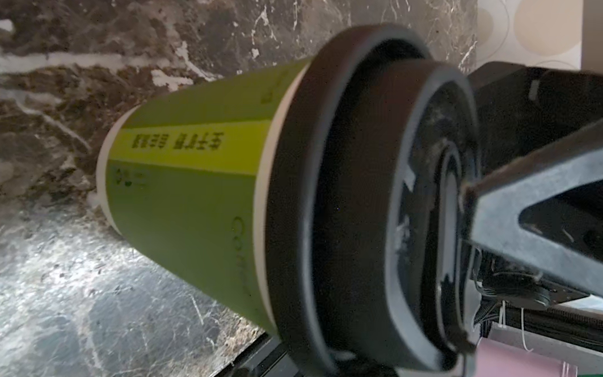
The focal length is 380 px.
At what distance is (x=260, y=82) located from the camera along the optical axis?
0.10m

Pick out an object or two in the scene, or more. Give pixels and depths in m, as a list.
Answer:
- green-sided paper cup (194, 197): 0.096 m

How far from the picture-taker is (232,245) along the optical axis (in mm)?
87

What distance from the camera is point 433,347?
0.08 metres

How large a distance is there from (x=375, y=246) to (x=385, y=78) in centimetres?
3.4

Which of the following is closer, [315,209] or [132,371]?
[315,209]

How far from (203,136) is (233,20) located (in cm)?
11.4

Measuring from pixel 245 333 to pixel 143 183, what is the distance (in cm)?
13.4

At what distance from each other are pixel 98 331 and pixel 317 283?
11.7 centimetres

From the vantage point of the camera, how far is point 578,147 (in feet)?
0.34

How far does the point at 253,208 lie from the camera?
3.17 inches

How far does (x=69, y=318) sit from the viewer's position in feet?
0.47

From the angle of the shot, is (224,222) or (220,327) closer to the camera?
(224,222)

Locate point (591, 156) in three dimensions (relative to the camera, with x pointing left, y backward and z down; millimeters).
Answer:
(-79, -101, -8)

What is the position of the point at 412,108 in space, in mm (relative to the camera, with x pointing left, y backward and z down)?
(-22, -74, -15)

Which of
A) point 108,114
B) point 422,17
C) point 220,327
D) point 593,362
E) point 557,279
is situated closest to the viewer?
point 557,279

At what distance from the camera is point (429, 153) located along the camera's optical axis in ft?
0.29

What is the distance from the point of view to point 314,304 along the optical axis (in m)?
0.08
